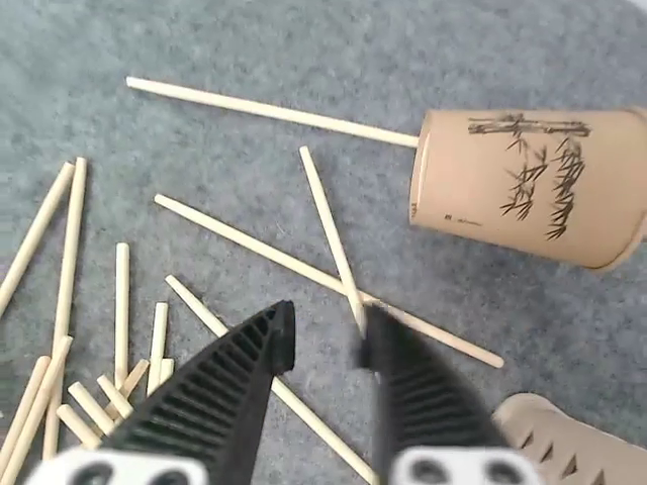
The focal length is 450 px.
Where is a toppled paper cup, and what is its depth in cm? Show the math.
Position in the image: (526, 186)
Edge pixels: (528, 110), (528, 252)
Size in pixels = 252 - 110 = 142 px
Actual size ≈ 6.1 cm
Distance = focal length × actual size / size in pixels = 450 × 6.1 / 142 = 19.3 cm
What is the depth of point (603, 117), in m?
0.188
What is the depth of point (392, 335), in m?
0.119
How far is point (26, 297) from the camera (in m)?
0.221
